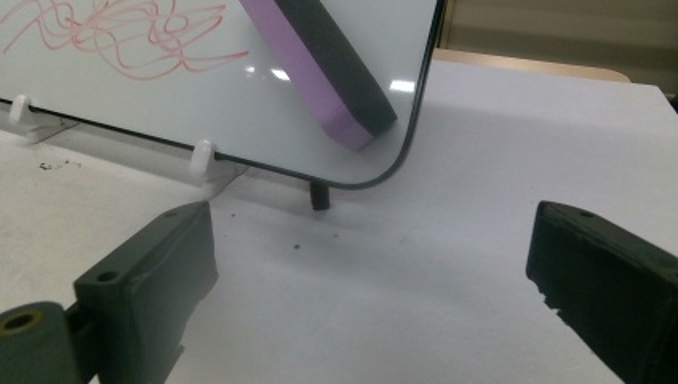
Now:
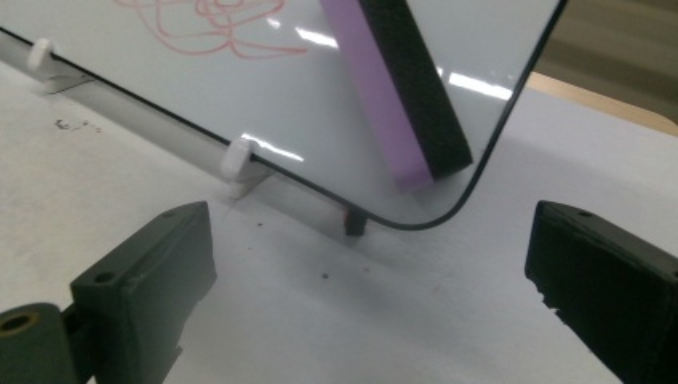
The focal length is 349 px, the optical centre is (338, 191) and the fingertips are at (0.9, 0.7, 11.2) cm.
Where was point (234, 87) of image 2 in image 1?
[191, 98]
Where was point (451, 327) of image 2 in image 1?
[420, 269]
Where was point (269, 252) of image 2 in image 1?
[243, 235]
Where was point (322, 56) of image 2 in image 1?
[260, 55]
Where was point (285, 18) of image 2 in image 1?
[225, 30]
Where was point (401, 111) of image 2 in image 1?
[324, 79]
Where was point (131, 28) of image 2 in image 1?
[96, 68]
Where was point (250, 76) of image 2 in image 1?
[203, 85]
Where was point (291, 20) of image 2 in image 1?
[231, 30]
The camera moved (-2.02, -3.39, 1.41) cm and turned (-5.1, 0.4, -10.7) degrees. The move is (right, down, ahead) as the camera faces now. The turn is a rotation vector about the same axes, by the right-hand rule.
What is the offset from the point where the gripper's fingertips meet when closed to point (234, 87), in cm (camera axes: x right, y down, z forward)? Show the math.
Match in image 1: (191, 98)
Lens distortion: small
Without the rotation = (191, 98) rotated by (5.1, -0.4, 10.7) degrees = (207, 36)
Parallax in y = 36 - 87 = -51 px
Pixels from centre = 36 - 191 = -155 px
Depth = (focal length * move down - pixels from centre * move ahead) / parallax = (349 * (-3.39) - (-155) * 1.41) / (-51) = (-1183.11 - (-218.55)) / (-51) = -964.56 / (-51) = 18.9 cm
Right of the camera = (x - centre x) * depth / focal length = (234 - 338) * 18.9 / 349 = -5.6 cm
Down from the camera = (y - centre y) * depth / focal length = (87 - 191) * 18.9 / 349 = -5.6 cm
From the fingertips = (right, down, depth) - fingertips = (-5.6, -5.6, 18.9) - (0.9, 0.7, 11.2) = (-6.5, -6.3, 7.7) cm
Between the fingers? no
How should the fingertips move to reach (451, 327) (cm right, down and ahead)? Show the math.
Match in image 1: (420, 269)
Lens distortion: small
Without the rotation = (420, 269) rotated by (5.1, -0.4, 10.7) degrees = (403, 250)
Parallax in y = 250 - 327 = -77 px
Pixels from centre = 250 - 191 = 59 px
Depth = (focal length * move down - pixels from centre * move ahead) / parallax = (349 * (-3.39) - 59 * 1.41) / (-77) = (-1183.11 - 83.19) / (-77) = -1266.3 / (-77) = 16.4 cm
Right of the camera = (x - centre x) * depth / focal length = (451 - 338) * 16.4 / 349 = 5.3 cm
Down from the camera = (y - centre y) * depth / focal length = (327 - 191) * 16.4 / 349 = 6.4 cm
From the fingertips = (right, down, depth) - fingertips = (5.3, 6.4, 16.4) - (0.9, 0.7, 11.2) = (4.4, 5.7, 5.2) cm
Between the fingers? no
